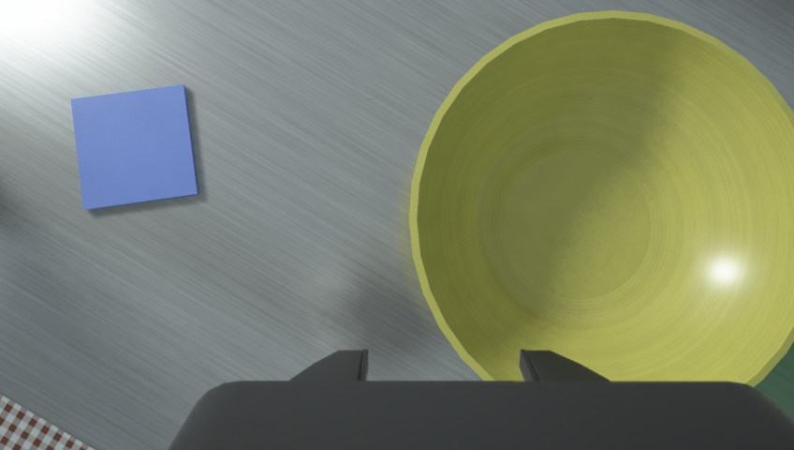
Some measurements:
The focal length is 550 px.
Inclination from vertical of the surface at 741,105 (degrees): 29 deg
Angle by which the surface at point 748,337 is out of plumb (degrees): 29 deg
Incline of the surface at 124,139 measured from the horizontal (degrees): 0 deg
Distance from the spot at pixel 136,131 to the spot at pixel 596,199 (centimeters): 21 centimetres
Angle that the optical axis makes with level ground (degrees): 86 deg
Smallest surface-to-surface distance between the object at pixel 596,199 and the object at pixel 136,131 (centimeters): 10 centimetres
